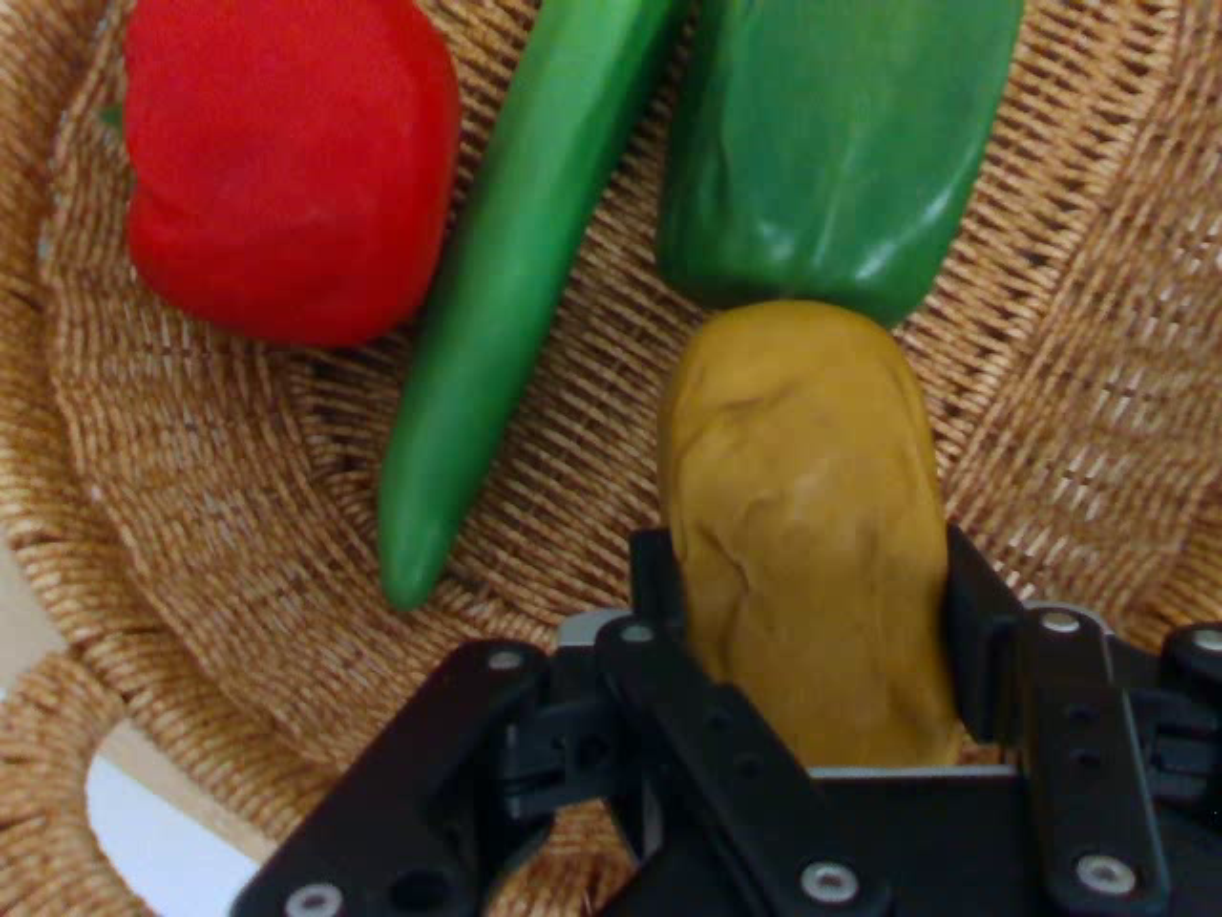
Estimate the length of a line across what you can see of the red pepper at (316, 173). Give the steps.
Physical size: about 6.1 cm
Opposite edges: (134, 173), (453, 173)
Apparent size = 453 - 134 = 319 px
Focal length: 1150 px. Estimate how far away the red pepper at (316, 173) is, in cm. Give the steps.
Depth = focal length * physical size / apparent size = 1150 * 6.1 / 319 = 22.0 cm
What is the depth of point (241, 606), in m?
0.28
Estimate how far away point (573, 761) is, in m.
0.14
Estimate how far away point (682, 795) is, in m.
0.11
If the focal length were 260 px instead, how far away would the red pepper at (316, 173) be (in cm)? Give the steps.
Depth = focal length * physical size / apparent size = 260 * 6.1 / 319 = 5.0 cm
